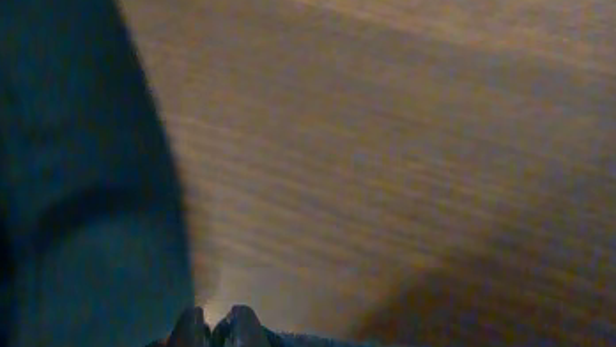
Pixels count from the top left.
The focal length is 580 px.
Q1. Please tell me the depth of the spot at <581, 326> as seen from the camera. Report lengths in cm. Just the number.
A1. 21.2

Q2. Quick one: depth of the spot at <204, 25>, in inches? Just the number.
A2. 8.6

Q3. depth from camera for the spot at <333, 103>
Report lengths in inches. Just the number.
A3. 8.5

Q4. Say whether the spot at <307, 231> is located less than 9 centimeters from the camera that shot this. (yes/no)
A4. No

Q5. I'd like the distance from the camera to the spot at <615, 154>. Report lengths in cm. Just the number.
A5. 20.9

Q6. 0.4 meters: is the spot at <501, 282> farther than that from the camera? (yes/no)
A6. No

